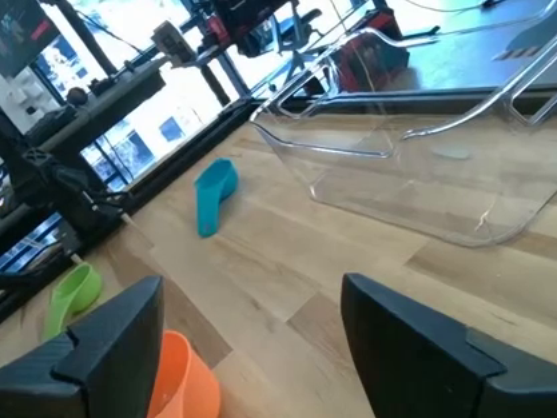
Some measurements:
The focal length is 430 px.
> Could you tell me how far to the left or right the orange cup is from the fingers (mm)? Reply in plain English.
Maybe 30mm to the left.
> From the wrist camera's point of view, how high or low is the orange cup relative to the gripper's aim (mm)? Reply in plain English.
Approximately 146mm down.
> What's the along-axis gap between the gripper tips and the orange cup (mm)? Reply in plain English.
124mm in the pointing direction.
